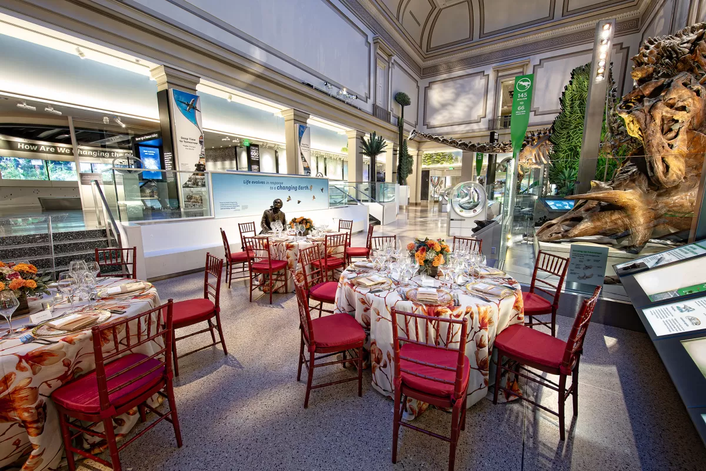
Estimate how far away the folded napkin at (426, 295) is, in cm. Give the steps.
Endpoints: (416, 293), (437, 295)
Physical size: about 15.1 cm
Size in the image = sqrt((437 - 416)^2 + (295 - 293)^2) = 21 px
Focal length: about 260 px
Depth = focal length * physical size / size in the image = 260 * 15.1 / 21 = 187.0 cm
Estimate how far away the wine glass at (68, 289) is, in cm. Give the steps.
Endpoints: (60, 273), (73, 307)
Physical size: about 26.5 cm
Size in the image = sqrt((73 - 60)^2 + (307 - 273)^2) = 36 px
Depth = focal length * physical size / size in the image = 260 * 26.5 / 36 = 191.4 cm
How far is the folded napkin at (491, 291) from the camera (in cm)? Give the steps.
Endpoints: (470, 286), (512, 293)
Physical size: about 32.3 cm
Size in the image = sqrt((512 - 470)^2 + (293 - 286)^2) = 43 px
Depth = focal length * physical size / size in the image = 260 * 32.3 / 43 = 195.3 cm
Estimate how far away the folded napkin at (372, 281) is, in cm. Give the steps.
Endpoints: (354, 283), (387, 278)
Physical size: about 27.2 cm
Size in the image = sqrt((387 - 354)^2 + (283 - 278)^2) = 33 px
Depth = focal length * physical size / size in the image = 260 * 27.2 / 33 = 214.3 cm
